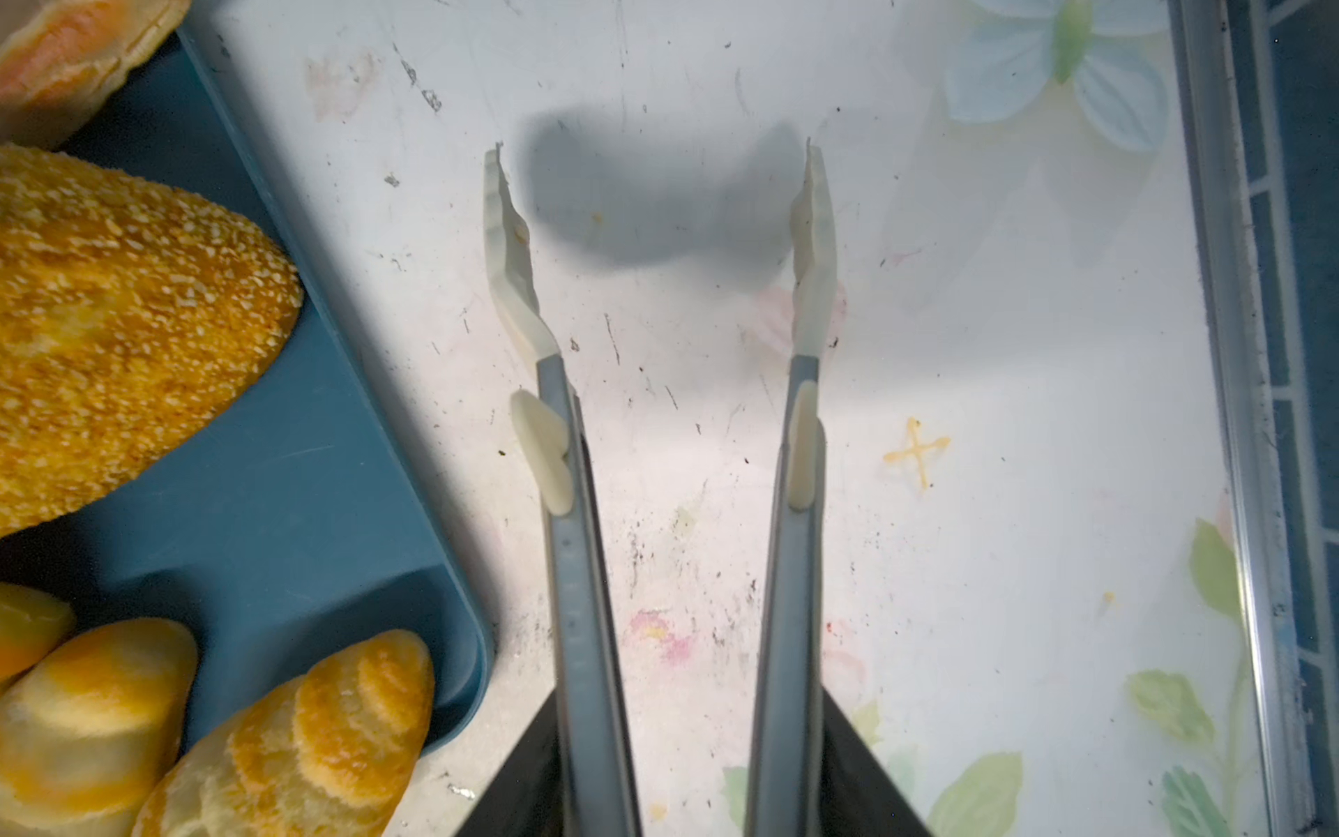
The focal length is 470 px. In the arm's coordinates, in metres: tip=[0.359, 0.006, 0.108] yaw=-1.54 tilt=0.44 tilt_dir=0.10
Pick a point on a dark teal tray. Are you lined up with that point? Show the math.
Dark teal tray: at (272, 538)
Where the gripper would land: (683, 564)
Gap right in the picture ≈ -0.163 m
Gap up in the picture ≈ 0.012 m
Picture right, in the arm's axes = (cos(yaw), sin(yaw)) = (cos(-1.54), sin(-1.54)) = (0.031, -1.000)
Picture up, in the arm's axes = (-sin(yaw), cos(yaw)) = (1.000, 0.031)
Move = gap right × picture right + gap up × picture up = -0.163 × (0.031, -1.000) + 0.012 × (1.000, 0.031) = (0.007, 0.163) m
Goal = tip + move = (0.359, 0.006) + (0.007, 0.163) = (0.366, 0.169) m
Distance to move = √(0.007² + 0.163²) = 0.163 m
Lined up (within 0.02 m)? 0.163 ≥ 0.02, so no
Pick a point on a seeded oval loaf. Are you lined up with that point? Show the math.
Seeded oval loaf: at (150, 294)
Where the gripper would land: (683, 564)
Gap right in the picture ≈ -0.155 m
Gap up in the picture ≈ 0.090 m
Picture right, in the arm's axes = (cos(yaw), sin(yaw)) = (cos(-1.54), sin(-1.54)) = (0.031, -1.000)
Picture up, in the arm's axes = (-sin(yaw), cos(yaw)) = (1.000, 0.031)
Move = gap right × picture right + gap up × picture up = -0.155 × (0.031, -1.000) + 0.090 × (1.000, 0.031) = (0.085, 0.158) m
Goal = tip + move = (0.359, 0.006) + (0.085, 0.158) = (0.444, 0.164) m
Distance to move = √(0.085² + 0.158²) = 0.179 m
Lined up (within 0.02 m)? 0.179 ≥ 0.02, so no
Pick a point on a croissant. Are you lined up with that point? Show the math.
Croissant: at (304, 765)
Where the gripper would land: (683, 564)
Gap right in the picture ≈ -0.121 m
Gap up in the picture ≈ -0.047 m
Picture right, in the arm's axes = (cos(yaw), sin(yaw)) = (cos(-1.54), sin(-1.54)) = (0.031, -1.000)
Picture up, in the arm's axes = (-sin(yaw), cos(yaw)) = (1.000, 0.031)
Move = gap right × picture right + gap up × picture up = -0.121 × (0.031, -1.000) + (-0.047) × (1.000, 0.031) = (-0.051, 0.120) m
Goal = tip + move = (0.359, 0.006) + (-0.051, 0.120) = (0.308, 0.126) m
Distance to move = √((-0.051)² + 0.120²) = 0.130 m
Lined up (within 0.02 m)? 0.130 ≥ 0.02, so no
